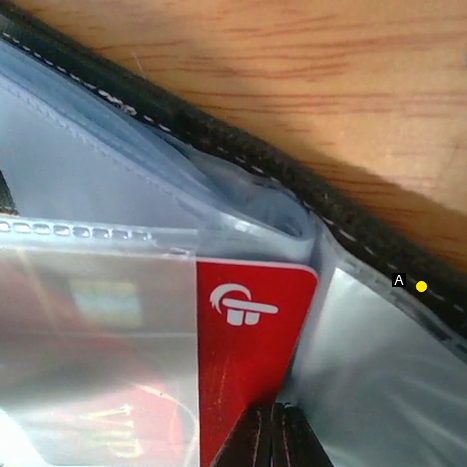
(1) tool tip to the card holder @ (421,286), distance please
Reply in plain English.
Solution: About 5.8 centimetres straight-line.
